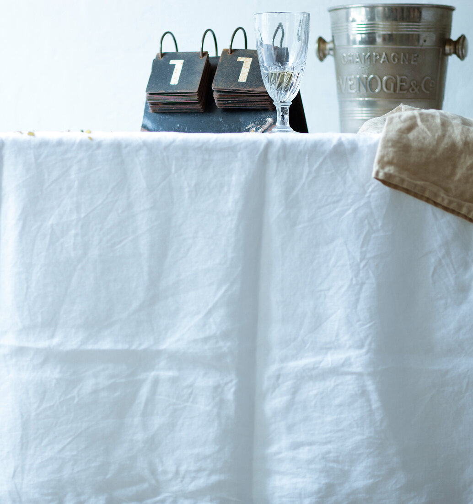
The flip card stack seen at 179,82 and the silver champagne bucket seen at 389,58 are 32.9 centimetres apart.
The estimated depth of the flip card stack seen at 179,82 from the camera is 118.5 centimetres.
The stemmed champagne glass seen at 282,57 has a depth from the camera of 104.5 centimetres.
